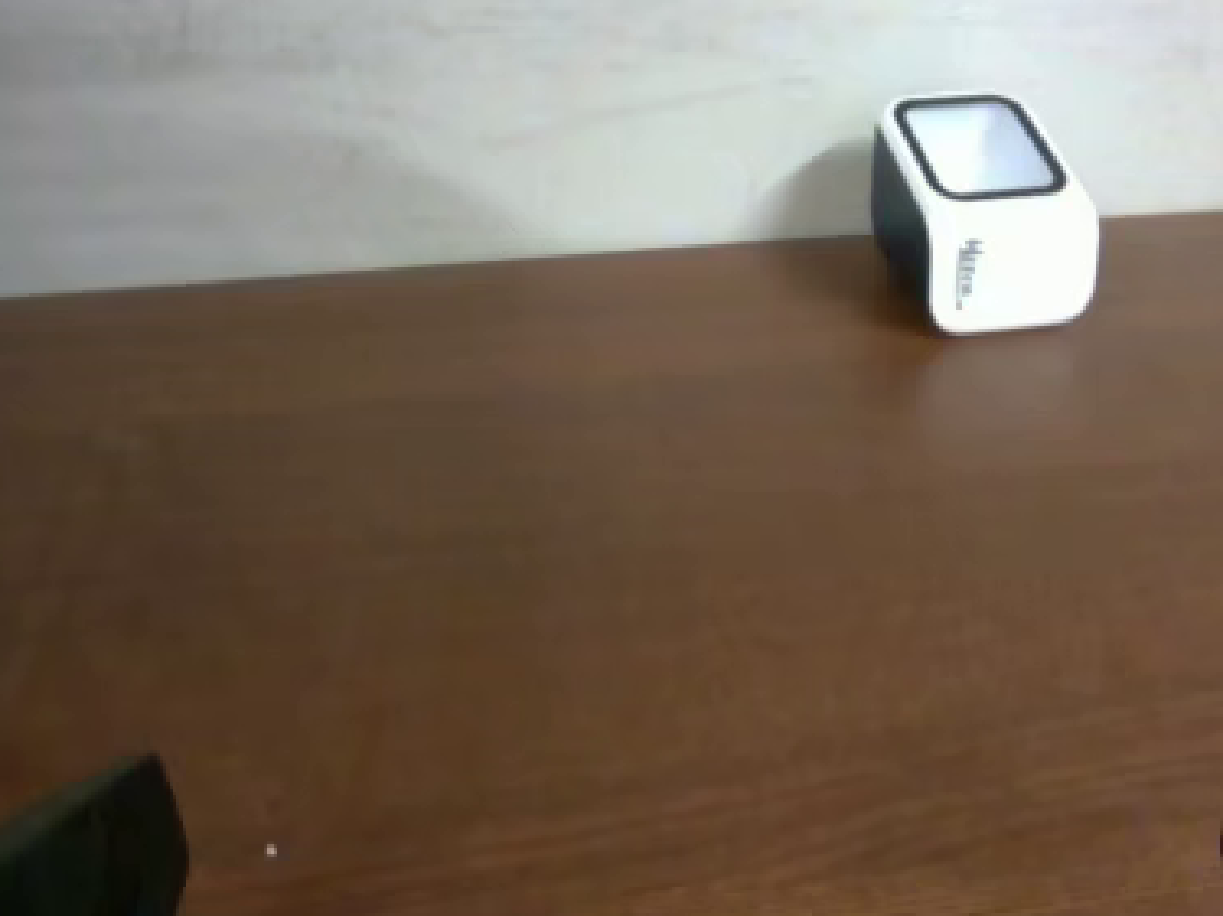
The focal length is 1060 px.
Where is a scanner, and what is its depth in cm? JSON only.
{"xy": [986, 210], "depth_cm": 51.3}
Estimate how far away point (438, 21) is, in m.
0.551
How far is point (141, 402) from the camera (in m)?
0.487
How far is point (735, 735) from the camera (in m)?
0.322
